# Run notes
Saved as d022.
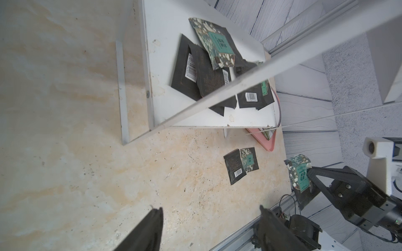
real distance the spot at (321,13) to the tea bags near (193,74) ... 79 centimetres
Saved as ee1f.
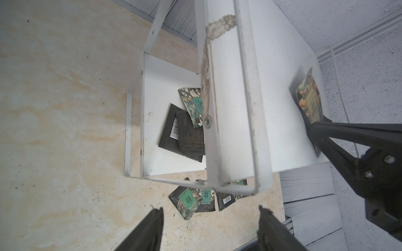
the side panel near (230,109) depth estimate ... 9 centimetres
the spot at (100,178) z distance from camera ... 30 centimetres
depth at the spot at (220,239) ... 46 centimetres
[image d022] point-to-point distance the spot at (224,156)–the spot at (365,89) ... 62 centimetres
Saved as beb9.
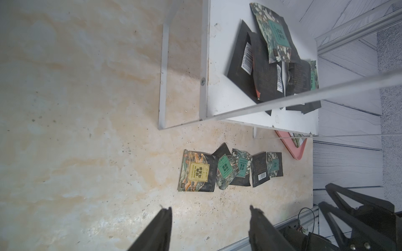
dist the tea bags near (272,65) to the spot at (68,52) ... 29 centimetres
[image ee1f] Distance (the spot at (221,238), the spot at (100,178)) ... 39 centimetres
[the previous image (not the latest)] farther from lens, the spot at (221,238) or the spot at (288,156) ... the spot at (221,238)
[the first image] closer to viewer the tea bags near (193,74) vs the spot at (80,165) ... the tea bags near (193,74)
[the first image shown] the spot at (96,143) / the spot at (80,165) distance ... 4 centimetres
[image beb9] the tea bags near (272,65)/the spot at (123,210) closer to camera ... the tea bags near (272,65)
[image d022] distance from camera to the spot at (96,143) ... 24 centimetres
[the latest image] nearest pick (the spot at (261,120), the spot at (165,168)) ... the spot at (261,120)
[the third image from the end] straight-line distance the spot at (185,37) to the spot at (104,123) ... 20 centimetres
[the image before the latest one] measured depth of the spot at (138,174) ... 35 centimetres
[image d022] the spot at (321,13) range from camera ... 61 centimetres
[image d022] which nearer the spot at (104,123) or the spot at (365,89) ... the spot at (104,123)
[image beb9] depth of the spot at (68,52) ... 20 centimetres
